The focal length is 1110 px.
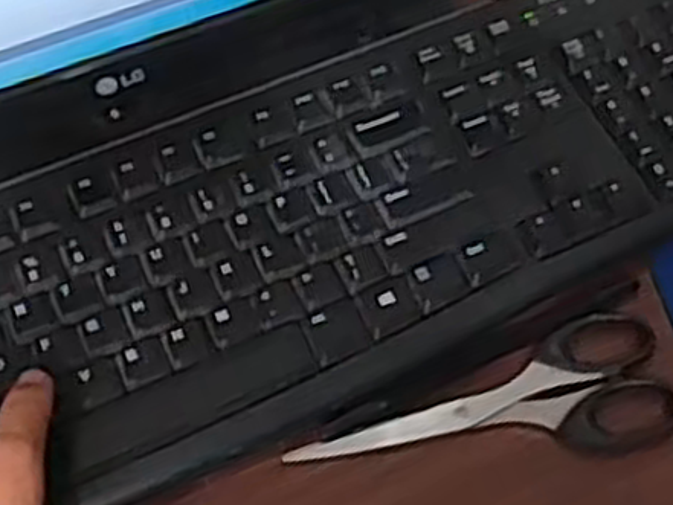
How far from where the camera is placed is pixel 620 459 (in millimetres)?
430

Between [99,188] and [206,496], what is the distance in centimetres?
14.2

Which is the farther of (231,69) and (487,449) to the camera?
(231,69)

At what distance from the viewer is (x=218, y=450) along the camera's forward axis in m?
0.441

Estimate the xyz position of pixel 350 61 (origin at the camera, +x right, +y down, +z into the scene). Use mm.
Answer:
(7, -89, 514)

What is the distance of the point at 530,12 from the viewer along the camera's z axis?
534mm

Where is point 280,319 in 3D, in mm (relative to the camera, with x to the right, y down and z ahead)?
(-22, 27, 452)

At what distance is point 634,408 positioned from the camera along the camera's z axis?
439 millimetres

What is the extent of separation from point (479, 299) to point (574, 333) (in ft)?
0.136

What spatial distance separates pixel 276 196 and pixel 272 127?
1.47 inches

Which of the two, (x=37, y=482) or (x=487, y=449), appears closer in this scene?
(x=37, y=482)

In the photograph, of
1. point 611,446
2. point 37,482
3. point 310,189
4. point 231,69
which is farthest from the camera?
point 231,69

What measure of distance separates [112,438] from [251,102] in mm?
161

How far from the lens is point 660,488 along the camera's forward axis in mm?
424

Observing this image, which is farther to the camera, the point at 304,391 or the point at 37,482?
the point at 304,391

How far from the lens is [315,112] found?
19.79 inches

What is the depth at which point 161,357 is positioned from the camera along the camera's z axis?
44.7 cm

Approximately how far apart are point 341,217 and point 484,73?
0.102 m

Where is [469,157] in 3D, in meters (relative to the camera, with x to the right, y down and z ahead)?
(0.059, -0.042, 0.488)

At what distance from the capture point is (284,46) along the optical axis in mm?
554

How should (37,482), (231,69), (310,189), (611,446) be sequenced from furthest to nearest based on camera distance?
(231,69) > (310,189) > (611,446) > (37,482)

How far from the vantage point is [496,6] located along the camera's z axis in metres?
0.536

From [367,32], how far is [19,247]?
20.3cm
